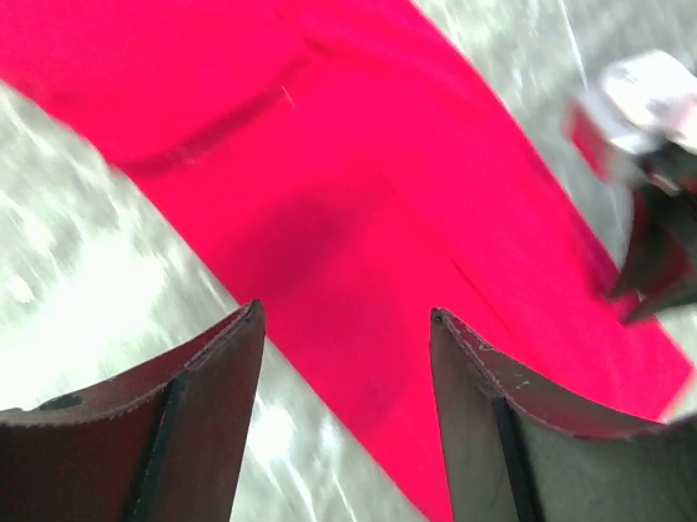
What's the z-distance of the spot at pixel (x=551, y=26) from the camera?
roughly 34.6 cm

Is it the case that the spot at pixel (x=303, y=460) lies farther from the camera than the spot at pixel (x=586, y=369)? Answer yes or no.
no

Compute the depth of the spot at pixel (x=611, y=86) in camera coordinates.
roughly 19.2 cm

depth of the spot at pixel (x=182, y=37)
roughly 26.6 cm

